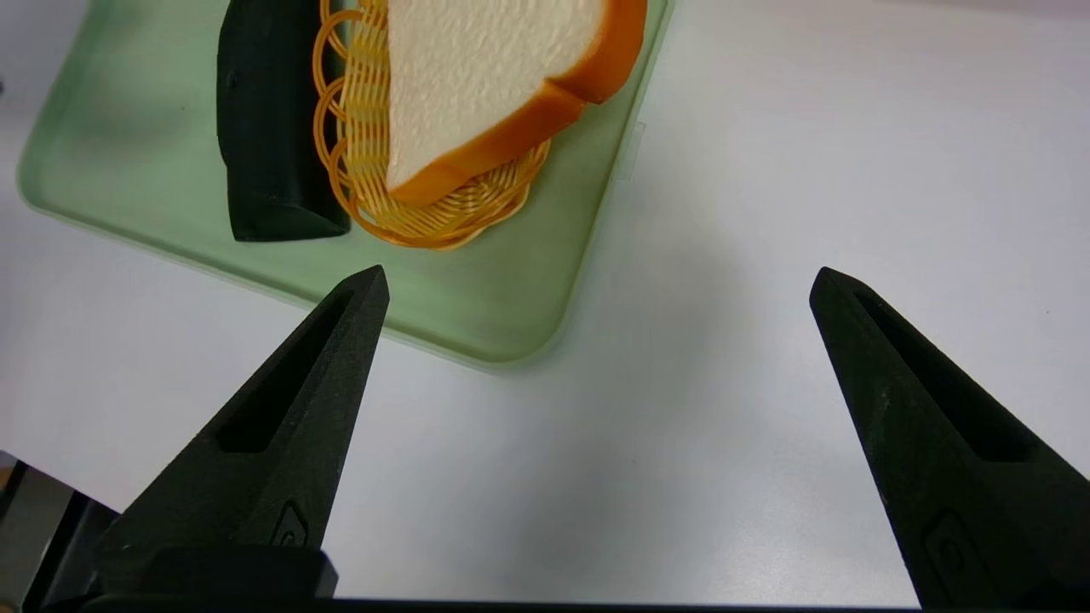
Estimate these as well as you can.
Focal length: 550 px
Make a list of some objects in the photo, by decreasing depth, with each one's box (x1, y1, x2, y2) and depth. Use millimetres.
- green plastic tray: [19, 0, 673, 365], 354 mm
- black object: [216, 0, 349, 241], 271 mm
- yellow wicker basket: [312, 0, 550, 250], 263 mm
- bread slice: [387, 0, 647, 206], 222 mm
- black object: [58, 267, 1090, 613], 64 mm

